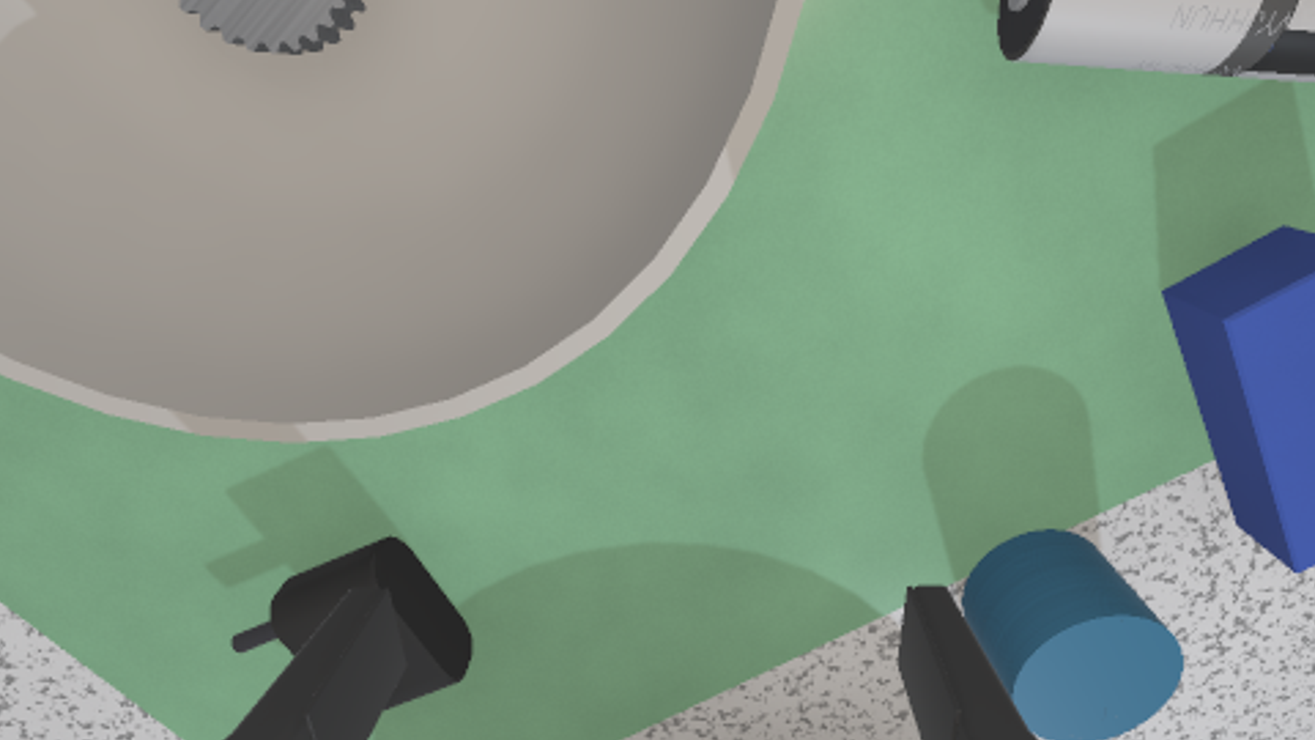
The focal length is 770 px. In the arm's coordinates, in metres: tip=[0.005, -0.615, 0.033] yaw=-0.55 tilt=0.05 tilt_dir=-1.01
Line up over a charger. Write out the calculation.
Charger: pixel (417, 612)
Spot straight below the gripper: (656, 461)
Offset right in the image ≈ -0.052 m
Offset up in the image ≈ -0.028 m
Image right, in the arm's axes = (cos(yaw), sin(yaw)) = (cos(-0.55), sin(-0.55)) = (0.853, -0.523)
Image up, in the arm's axes = (-sin(yaw), cos(yaw)) = (0.523, 0.853)
Move = offset right * image right + offset up * image up = -0.052 * (0.853, -0.523) + (-0.028) * (0.523, 0.853) = (-0.059, 0.003) m
Goal = tip + move = (0.005, -0.615) + (-0.059, 0.003) = (-0.054, -0.612) m
Distance to move = sqrt((-0.059)^2 + 0.003^2) = 0.059 m
Lined up to begin with (within 0.02 m)? 0.059 >= 0.02, so no
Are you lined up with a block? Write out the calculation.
Block: pixel (1294, 393)
Spot straight below the gripper: (656, 461)
Offset right in the image ≈ 0.121 m
Offset up in the image ≈ 0.021 m
Image right, in the arm's axes = (cos(yaw), sin(yaw)) = (cos(-0.55), sin(-0.55)) = (0.853, -0.523)
Image up, in the arm's axes = (-sin(yaw), cos(yaw)) = (0.523, 0.853)
Move = offset right * image right + offset up * image up = 0.121 * (0.853, -0.523) + 0.021 * (0.523, 0.853) = (0.114, -0.045) m
Goal = tip + move = (0.005, -0.615) + (0.114, -0.045) = (0.119, -0.660) m
Distance to move = sqrt(0.114^2 + (-0.045)^2) = 0.123 m
Lined up (within 0.02 m)? 0.123 >= 0.02, so no
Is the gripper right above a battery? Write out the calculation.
Battery: pixel (1256, 26)
Spot straight below the gripper: (656, 461)
Offset right in the image ≈ 0.094 m
Offset up in the image ≈ 0.081 m
Image right, in the arm's axes = (cos(yaw), sin(yaw)) = (cos(-0.55), sin(-0.55)) = (0.853, -0.523)
Image up, in the arm's axes = (-sin(yaw), cos(yaw)) = (0.523, 0.853)
Move = offset right * image right + offset up * image up = 0.094 * (0.853, -0.523) + 0.081 * (0.523, 0.853) = (0.123, 0.020) m
Goal = tip + move = (0.005, -0.615) + (0.123, 0.020) = (0.128, -0.595) m
Distance to move = sqrt(0.123^2 + 0.020^2) = 0.125 m
Lined up (within 0.02 m)? 0.125 >= 0.02, so no
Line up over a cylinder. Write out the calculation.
Cylinder: pixel (1069, 637)
Spot straight below the gripper: (656, 461)
Offset right in the image ≈ 0.083 m
Offset up in the image ≈ -0.026 m
Image right, in the arm's axes = (cos(yaw), sin(yaw)) = (cos(-0.55), sin(-0.55)) = (0.853, -0.523)
Image up, in the arm's axes = (-sin(yaw), cos(yaw)) = (0.523, 0.853)
Move = offset right * image right + offset up * image up = 0.083 * (0.853, -0.523) + (-0.026) * (0.523, 0.853) = (0.057, -0.066) m
Goal = tip + move = (0.005, -0.615) + (0.057, -0.066) = (0.062, -0.681) m
Distance to move = sqrt(0.057^2 + (-0.066)^2) = 0.087 m
Lined up to begin with (within 0.02 m)? 0.087 >= 0.02, so no
